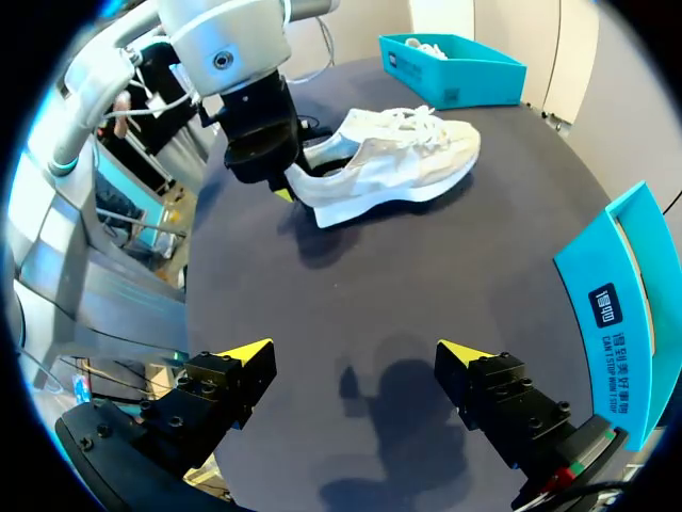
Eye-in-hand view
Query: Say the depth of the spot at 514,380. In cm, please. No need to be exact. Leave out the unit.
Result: 6
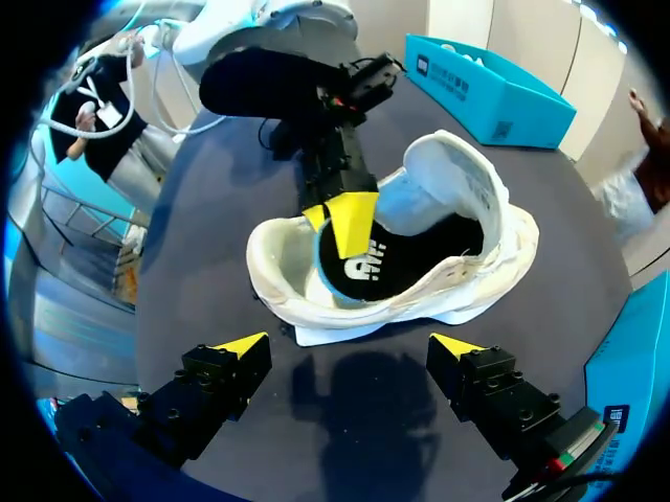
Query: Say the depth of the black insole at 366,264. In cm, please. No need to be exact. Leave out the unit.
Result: 15
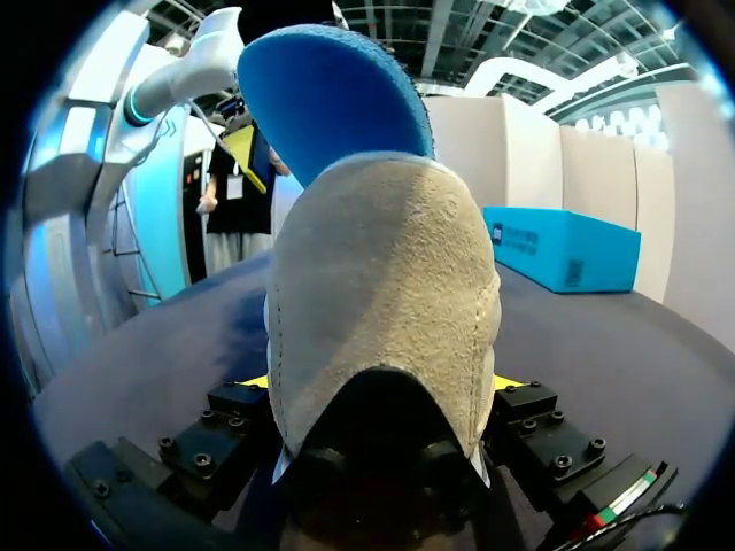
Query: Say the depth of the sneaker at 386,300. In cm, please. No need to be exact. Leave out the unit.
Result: 6
